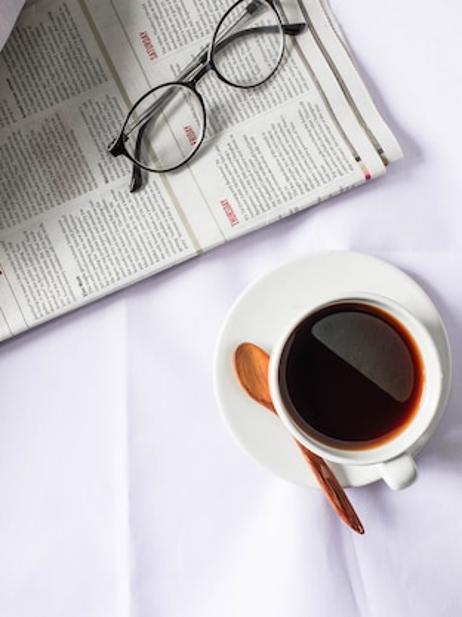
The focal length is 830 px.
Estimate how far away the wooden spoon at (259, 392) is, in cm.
54.0
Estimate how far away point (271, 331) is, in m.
0.545
